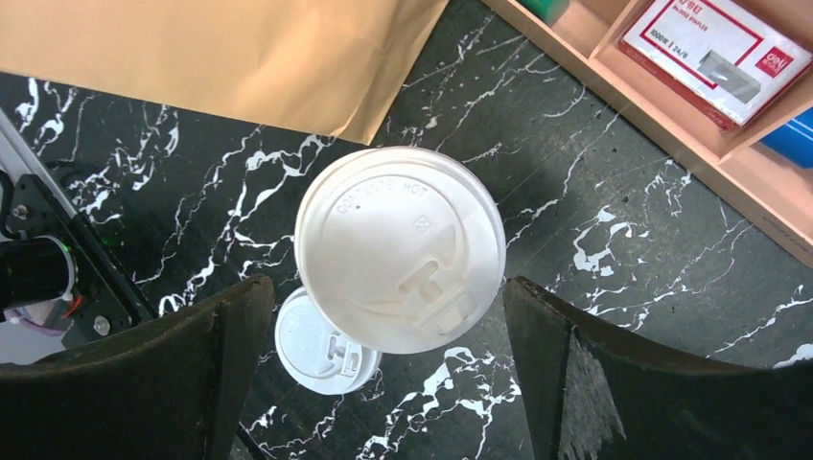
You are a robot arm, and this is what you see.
(1) Could you tell me whether the white lid at pixel column 399, row 235 would fit into a gap 0.2 metres wide? Answer yes or no.
Solution: yes
